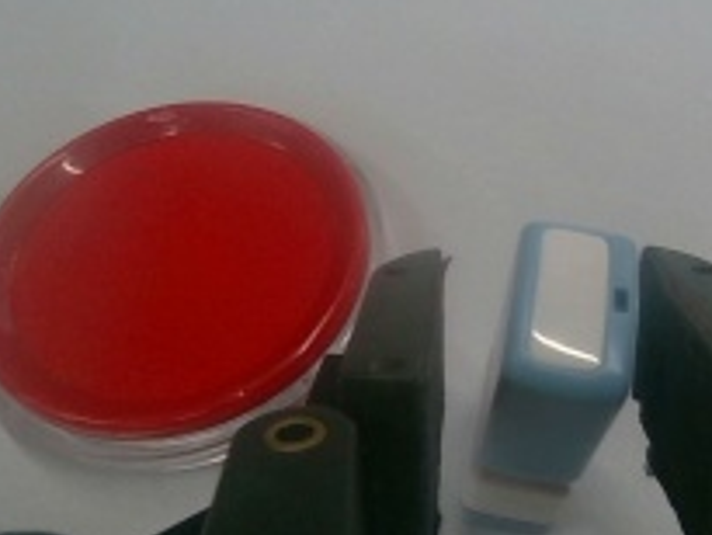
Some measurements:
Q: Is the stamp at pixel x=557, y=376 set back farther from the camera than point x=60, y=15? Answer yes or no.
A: no
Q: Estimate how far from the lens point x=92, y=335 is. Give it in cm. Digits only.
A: 14.7
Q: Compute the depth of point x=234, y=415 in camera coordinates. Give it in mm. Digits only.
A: 133
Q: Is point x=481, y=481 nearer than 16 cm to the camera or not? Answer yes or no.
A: yes
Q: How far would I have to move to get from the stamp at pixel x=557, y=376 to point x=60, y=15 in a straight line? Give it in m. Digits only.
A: 0.188
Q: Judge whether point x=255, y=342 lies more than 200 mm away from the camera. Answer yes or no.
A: no
